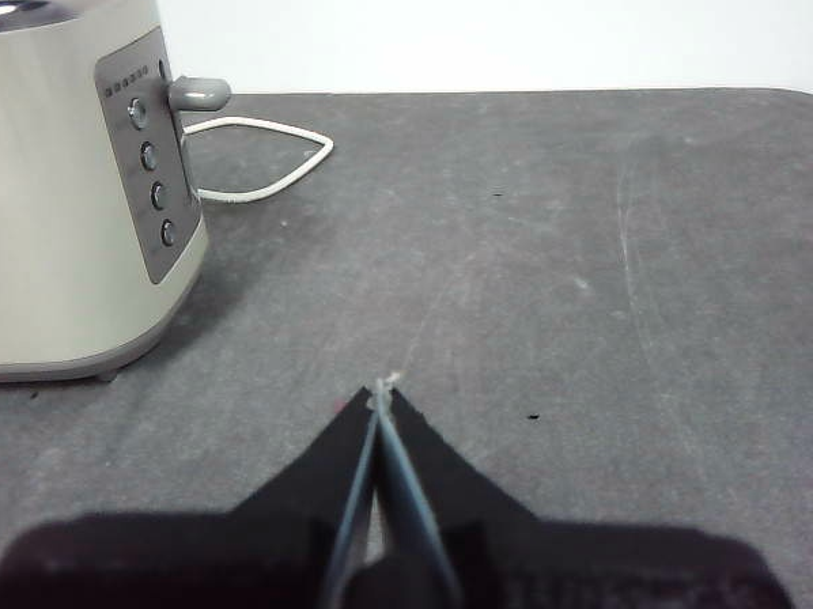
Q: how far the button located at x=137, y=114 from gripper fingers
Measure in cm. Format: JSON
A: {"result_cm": 21.7}
